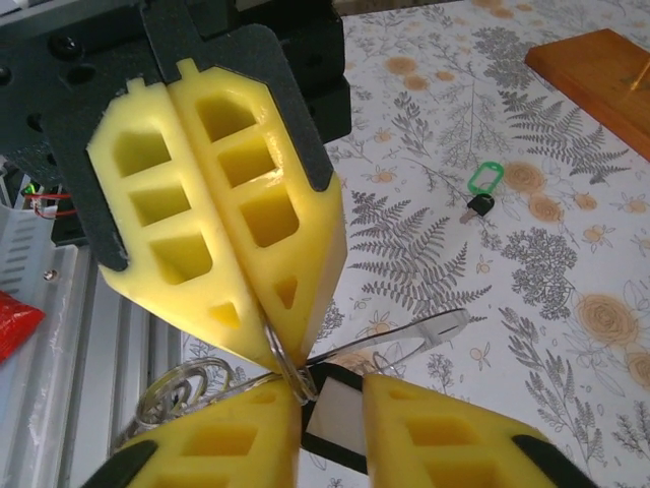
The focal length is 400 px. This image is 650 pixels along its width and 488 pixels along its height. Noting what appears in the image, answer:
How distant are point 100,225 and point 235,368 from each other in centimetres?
21.8

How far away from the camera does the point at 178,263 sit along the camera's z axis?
0.084 metres

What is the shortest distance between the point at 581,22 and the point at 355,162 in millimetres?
417

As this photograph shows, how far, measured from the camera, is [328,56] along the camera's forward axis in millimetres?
125

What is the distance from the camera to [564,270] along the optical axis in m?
0.313

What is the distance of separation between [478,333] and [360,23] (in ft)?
1.522

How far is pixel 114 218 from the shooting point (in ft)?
0.257

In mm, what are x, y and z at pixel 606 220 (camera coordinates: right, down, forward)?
(243, -21, 342)

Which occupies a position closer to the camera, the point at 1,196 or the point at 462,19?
the point at 1,196

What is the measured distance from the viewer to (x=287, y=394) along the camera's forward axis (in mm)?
81

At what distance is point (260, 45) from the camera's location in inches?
3.36

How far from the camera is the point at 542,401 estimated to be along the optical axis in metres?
0.257

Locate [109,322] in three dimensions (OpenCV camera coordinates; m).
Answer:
(-0.166, 0.060, 0.299)

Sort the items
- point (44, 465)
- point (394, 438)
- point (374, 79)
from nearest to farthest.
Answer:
point (394, 438), point (44, 465), point (374, 79)

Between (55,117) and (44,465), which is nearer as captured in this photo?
(55,117)

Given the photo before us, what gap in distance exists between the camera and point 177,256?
0.269 feet

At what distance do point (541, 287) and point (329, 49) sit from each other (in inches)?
10.40

